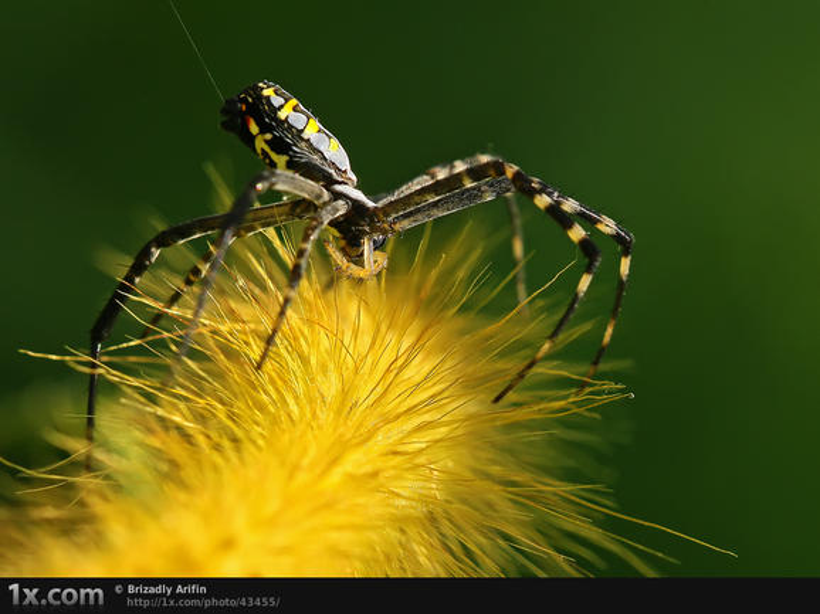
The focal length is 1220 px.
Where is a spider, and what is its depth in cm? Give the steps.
Position in the image: (351, 217)
Endpoints: (146, 243), (615, 221)
Size in the image = sqrt((615 - 146)^2 + (243 - 221)^2) = 470 px
True size: about 3.8 cm
Depth = focal length * true size / size in the image = 1220 * 3.8 / 470 = 9.9 cm
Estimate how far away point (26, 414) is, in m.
0.086
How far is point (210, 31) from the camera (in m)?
0.116
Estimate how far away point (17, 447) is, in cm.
8.4
